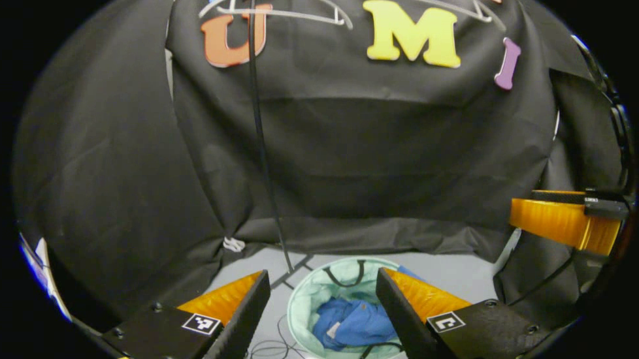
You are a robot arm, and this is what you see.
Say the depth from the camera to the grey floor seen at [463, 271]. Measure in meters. Somewhere near 0.837 m.
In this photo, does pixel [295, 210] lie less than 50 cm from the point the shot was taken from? No
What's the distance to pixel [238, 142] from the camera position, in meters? Roughly 0.820 m from the viewpoint.
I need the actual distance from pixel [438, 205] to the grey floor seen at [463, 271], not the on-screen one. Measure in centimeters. About 49.3 cm, straight-line.
